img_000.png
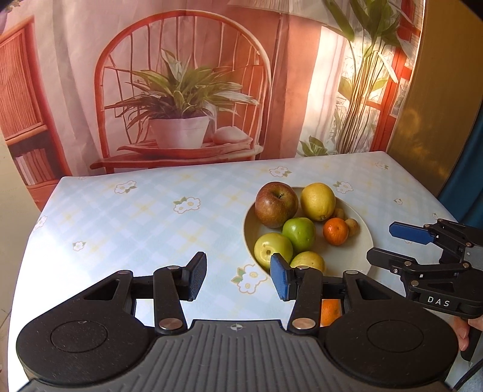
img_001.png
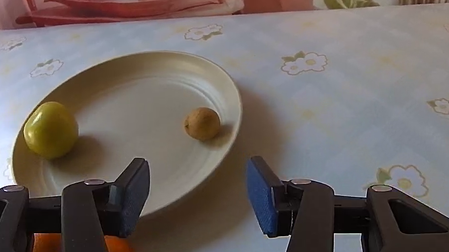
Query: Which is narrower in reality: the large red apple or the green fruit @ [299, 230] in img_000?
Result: green fruit
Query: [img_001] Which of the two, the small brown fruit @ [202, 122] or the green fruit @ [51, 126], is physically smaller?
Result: small brown fruit
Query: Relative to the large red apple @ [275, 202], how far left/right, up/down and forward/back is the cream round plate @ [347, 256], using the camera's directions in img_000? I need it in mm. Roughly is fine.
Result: right 110, down 79, back 1
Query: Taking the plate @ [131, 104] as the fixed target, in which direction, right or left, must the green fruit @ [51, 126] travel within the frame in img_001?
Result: right
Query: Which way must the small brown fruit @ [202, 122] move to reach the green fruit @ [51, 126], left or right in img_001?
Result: left
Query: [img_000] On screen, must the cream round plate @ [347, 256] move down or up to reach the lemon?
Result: up
